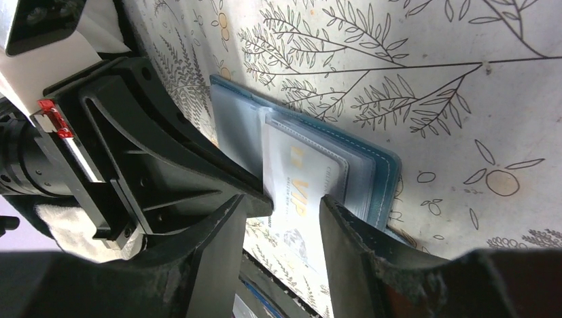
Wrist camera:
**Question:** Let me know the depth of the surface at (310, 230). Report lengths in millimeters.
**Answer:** about 179 millimeters

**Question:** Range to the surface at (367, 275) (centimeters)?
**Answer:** about 6.4 centimeters

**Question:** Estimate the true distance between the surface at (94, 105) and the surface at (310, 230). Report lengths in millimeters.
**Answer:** about 134 millimeters

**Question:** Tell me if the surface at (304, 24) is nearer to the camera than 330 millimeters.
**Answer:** yep

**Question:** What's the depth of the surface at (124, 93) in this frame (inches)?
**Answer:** about 6.0 inches

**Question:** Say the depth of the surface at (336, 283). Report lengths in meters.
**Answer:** about 0.105 meters

